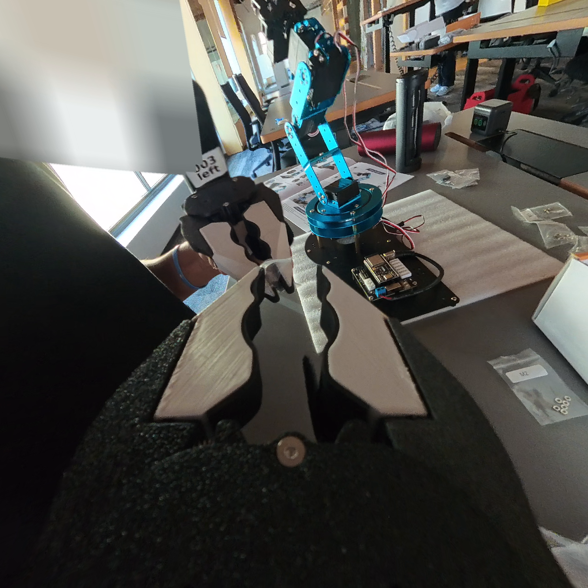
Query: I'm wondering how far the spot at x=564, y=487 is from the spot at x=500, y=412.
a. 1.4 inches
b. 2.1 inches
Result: b.
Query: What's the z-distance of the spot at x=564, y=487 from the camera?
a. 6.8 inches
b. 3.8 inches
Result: a.
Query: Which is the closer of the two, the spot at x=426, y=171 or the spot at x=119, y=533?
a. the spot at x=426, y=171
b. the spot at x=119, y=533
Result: b.
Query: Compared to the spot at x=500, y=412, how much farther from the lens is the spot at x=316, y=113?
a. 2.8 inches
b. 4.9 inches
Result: b.
